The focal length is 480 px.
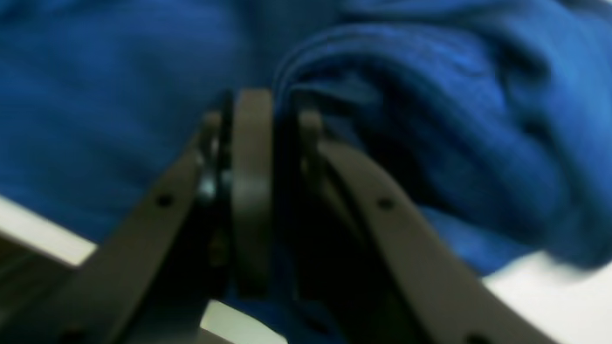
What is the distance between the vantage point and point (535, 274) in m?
0.23

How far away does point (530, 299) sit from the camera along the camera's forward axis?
233mm

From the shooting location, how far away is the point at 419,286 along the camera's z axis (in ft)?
0.22

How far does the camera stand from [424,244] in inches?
2.96

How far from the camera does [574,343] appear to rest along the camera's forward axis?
23.7 centimetres

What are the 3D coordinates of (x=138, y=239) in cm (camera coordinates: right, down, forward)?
(-2.6, 1.1, 7.3)

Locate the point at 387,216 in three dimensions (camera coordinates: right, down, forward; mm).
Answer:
(13, 8, 82)

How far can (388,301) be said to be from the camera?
68 mm

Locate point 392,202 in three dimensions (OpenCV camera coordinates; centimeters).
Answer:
(1.5, 0.5, 8.6)

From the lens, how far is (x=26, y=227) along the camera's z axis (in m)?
0.25

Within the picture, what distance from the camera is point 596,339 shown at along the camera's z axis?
0.23m

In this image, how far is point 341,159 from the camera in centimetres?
9.7
